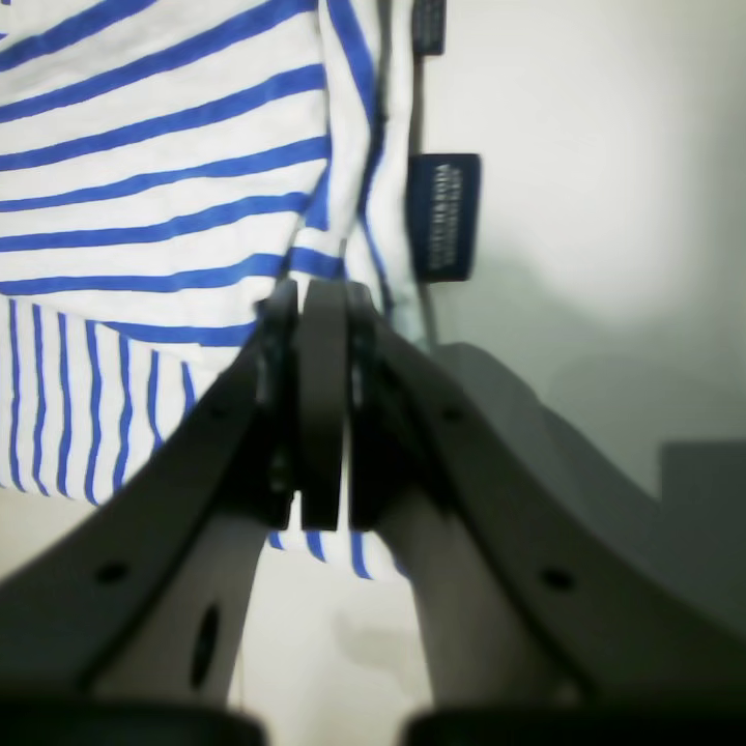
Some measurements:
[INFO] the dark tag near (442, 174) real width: 0.7 inches.
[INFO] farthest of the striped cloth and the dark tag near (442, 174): The striped cloth.
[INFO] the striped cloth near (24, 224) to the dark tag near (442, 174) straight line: 6.9 inches.
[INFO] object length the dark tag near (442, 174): 1.3 inches.
